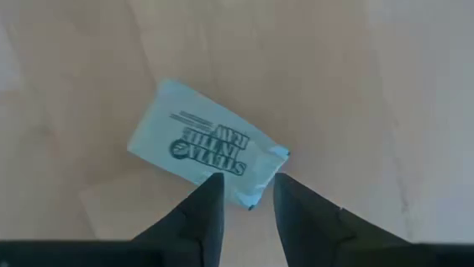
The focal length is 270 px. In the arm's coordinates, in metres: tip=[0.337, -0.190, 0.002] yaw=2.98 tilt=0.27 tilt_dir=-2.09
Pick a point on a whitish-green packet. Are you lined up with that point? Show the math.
Whitish-green packet: at (205, 154)
Where the gripper would land: (242, 187)
Error right in the picture ≈ -0.017 m
Error up in the picture ≈ 0.015 m
Picture right, in the arm's axes = (cos(yaw), sin(yaw)) = (cos(2.98), sin(2.98)) = (-0.987, 0.161)
Picture up, in the arm's axes = (-sin(yaw), cos(yaw)) = (-0.161, -0.987)
Move = error right × picture right + error up × picture up = -0.017 × (-0.987, 0.161) + 0.015 × (-0.161, -0.987) = (0.014, -0.018) m
Goal = tip + move = (0.337, -0.190) + (0.014, -0.018) = (0.351, -0.208) m
Distance to move = √(0.014² + (-0.018)²) = 0.023 m
Lined up (within 0.02 m)? 0.023 ≥ 0.02, so no
